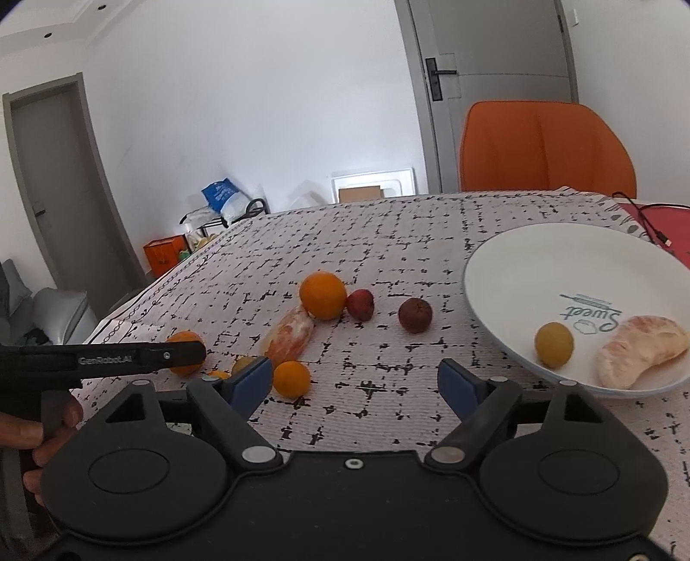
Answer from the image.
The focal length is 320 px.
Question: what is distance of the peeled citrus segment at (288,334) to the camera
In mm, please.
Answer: About 235 millimeters

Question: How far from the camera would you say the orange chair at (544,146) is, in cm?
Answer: About 64.2 centimeters

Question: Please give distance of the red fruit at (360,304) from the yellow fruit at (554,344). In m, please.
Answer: About 0.148 meters

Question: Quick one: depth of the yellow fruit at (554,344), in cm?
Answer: About 16.1 centimeters

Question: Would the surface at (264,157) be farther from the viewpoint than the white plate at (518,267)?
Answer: Yes

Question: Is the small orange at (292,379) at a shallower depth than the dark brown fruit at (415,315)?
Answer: Yes

